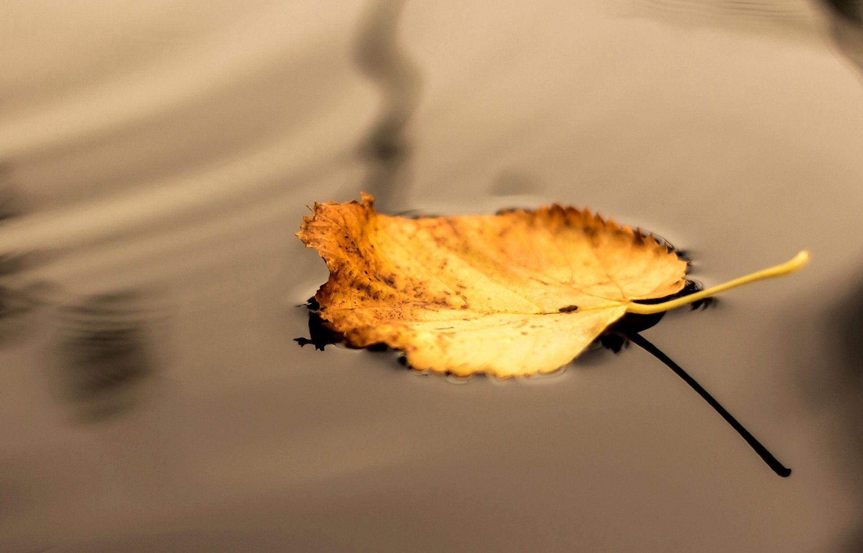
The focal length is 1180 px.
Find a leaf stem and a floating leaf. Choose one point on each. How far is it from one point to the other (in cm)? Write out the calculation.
Leaf stem: at (725, 286), depth ≈ 20.9 cm
Floating leaf: at (490, 283), depth ≈ 22.5 cm
Difference across the image ≈ 4.1 cm
Depth difference = 22.5 - 20.9 = 1.6 cm
Total distance = sqrt(difference across the image^2 + depth difference^2) = sqrt(4.1^2 + 1.6^2) = 4.4 cm
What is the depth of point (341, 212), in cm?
22.2
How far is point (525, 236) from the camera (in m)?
0.234
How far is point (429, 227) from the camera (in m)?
0.233
